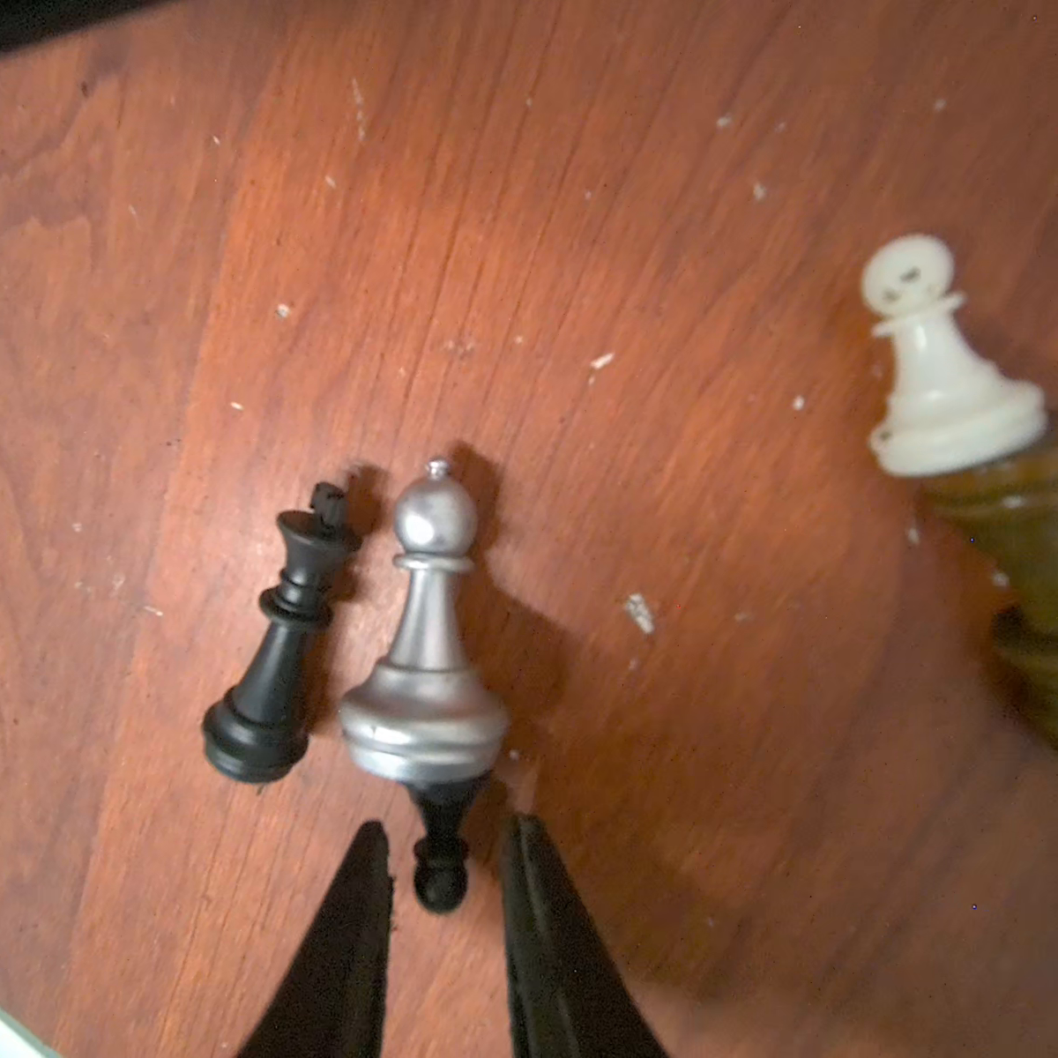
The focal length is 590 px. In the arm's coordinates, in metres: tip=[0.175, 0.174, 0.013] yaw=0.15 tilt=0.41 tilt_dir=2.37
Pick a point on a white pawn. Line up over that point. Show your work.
White pawn: pixel (962, 413)
Where the gripper would land: (461, 860)
Offset right in the picture ≈ 0.059 m
Offset up in the picture ≈ 0.066 m
Picture right, in the arm's axes = (cos(yaw), sin(yaw)) = (cos(0.15), sin(0.15)) = (0.989, 0.149)
Picture up, in the arm's axes = (-sin(yaw), cos(yaw)) = (-0.149, 0.989)
Move = offset right · picture right + offset up · picture up = 0.059 · (0.989, 0.149) + 0.066 · (-0.149, 0.989) = (0.049, 0.074) m
Goal = tip + move = (0.175, 0.174) + (0.049, 0.074) = (0.224, 0.248) m
Length of the move = √(0.049² + 0.074²) = 0.089 m
Lined up before the move (within 0.02 m)? 0.089 ≥ 0.02, so no
